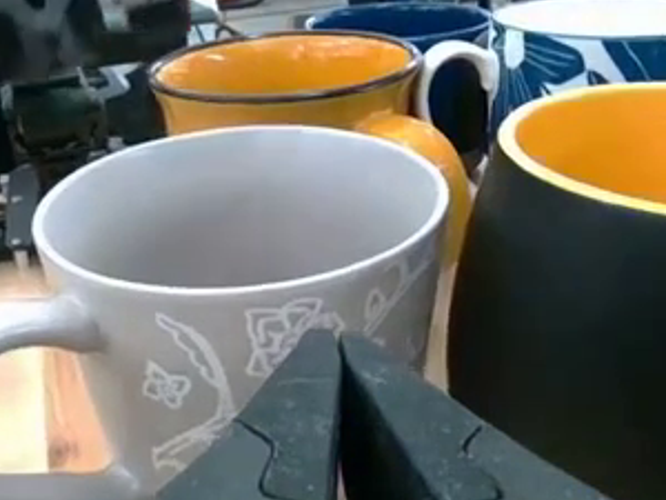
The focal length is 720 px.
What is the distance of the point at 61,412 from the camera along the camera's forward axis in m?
0.458

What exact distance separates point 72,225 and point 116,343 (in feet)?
0.154

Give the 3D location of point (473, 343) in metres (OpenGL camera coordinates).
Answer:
(0.031, -0.021, -0.165)

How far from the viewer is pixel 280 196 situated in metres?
0.232

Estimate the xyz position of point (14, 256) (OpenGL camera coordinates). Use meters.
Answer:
(-0.326, -0.007, -0.706)

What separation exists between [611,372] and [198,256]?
0.437 feet

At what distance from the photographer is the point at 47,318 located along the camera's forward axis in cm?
15.6

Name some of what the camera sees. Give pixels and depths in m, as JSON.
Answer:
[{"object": "light grey mug", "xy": [243, 316], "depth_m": 0.153}]

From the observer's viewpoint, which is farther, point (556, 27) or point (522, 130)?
point (556, 27)

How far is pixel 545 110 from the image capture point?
0.603 ft

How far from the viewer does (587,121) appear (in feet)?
0.625

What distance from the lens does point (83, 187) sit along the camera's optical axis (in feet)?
0.643

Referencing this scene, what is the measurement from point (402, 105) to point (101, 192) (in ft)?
0.386

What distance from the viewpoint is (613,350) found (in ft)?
0.444

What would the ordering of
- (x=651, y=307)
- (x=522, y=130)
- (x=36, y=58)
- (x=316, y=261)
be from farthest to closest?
(x=36, y=58)
(x=316, y=261)
(x=522, y=130)
(x=651, y=307)

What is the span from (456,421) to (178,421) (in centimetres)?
10.7

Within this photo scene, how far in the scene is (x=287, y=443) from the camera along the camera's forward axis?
70 millimetres

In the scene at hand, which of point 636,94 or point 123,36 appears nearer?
point 636,94
